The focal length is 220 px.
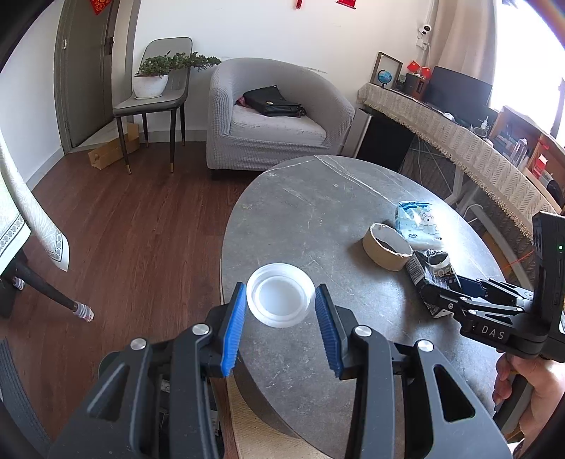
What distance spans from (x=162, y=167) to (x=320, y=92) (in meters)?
1.03

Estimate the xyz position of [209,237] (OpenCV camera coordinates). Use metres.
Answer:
(-0.290, 0.014, 0.857)

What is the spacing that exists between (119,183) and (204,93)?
819 millimetres

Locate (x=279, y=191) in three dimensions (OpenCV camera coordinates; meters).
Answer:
(-0.001, -0.051, 0.256)

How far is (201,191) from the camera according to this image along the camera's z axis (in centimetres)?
105.2

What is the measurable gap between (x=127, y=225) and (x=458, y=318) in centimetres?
108.5

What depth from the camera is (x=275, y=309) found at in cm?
11.9

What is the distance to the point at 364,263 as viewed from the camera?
201 millimetres

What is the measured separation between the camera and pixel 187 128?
1.36 metres

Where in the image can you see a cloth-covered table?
[21, 219]

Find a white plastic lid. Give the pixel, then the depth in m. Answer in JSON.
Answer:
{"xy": [280, 299], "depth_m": 0.122}

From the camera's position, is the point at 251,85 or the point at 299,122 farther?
the point at 251,85

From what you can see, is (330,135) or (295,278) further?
(330,135)

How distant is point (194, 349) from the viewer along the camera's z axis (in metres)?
0.07

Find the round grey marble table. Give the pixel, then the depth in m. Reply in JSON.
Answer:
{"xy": [317, 211], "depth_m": 0.244}

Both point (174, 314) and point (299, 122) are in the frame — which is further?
point (299, 122)

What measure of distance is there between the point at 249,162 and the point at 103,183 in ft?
3.00

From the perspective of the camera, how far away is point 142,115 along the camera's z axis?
1114mm

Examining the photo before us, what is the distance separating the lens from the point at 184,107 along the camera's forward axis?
1165mm

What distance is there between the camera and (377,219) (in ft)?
0.85
